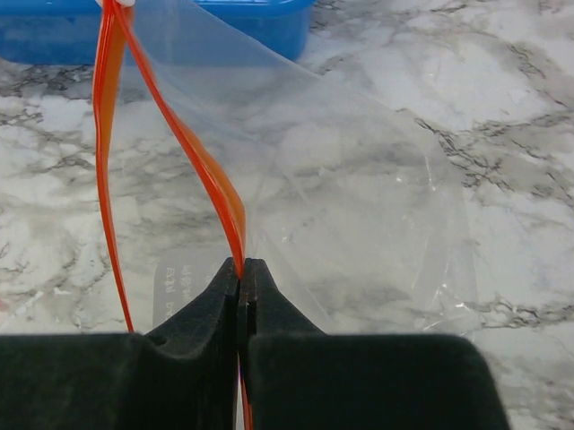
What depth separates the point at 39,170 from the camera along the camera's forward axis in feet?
1.258

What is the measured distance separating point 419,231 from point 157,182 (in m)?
0.242

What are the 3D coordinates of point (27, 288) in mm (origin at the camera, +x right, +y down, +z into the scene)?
(-255, 72, 363)

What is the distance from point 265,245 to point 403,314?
0.128 meters

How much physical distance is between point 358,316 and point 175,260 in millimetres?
169

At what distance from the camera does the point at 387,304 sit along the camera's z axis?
0.326 metres

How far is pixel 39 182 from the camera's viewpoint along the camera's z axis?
1.250 feet

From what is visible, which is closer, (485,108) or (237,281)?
(237,281)

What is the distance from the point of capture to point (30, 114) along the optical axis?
1.299ft

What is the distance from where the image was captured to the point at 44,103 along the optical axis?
0.396 meters

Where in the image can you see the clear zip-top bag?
[346, 196]

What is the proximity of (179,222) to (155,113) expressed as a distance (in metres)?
0.114

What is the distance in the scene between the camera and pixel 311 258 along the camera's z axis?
33.9 centimetres

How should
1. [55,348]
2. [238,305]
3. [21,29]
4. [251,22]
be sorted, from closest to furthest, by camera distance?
[55,348]
[238,305]
[251,22]
[21,29]

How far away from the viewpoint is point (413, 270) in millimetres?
328

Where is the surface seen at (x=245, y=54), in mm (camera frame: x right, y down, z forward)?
(-40, -154, 370)

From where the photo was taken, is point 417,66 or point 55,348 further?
point 417,66

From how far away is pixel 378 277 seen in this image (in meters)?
0.330
